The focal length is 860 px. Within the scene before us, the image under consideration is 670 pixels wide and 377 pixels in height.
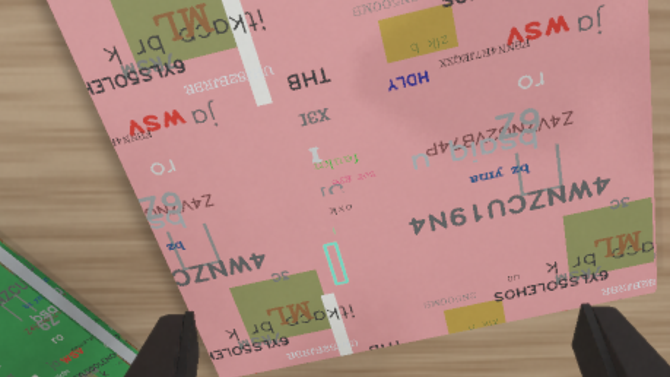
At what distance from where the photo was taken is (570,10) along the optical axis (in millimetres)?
215

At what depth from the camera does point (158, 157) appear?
23.3 cm

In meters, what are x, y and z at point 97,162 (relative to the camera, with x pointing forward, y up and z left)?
(0.246, 0.007, 0.069)

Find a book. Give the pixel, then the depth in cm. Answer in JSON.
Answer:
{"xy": [368, 116], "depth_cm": 22.9}

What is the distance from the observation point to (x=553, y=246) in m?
0.258

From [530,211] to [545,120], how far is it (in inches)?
1.19

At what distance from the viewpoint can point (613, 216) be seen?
25.3cm

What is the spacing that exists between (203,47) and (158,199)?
0.049m

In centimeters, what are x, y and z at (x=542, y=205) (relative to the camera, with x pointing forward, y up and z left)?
(24.9, -0.5, -5.9)

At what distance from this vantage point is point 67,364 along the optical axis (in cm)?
27.9

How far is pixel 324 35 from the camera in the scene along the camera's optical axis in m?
0.215

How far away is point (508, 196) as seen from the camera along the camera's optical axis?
247 mm

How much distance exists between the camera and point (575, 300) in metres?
0.271
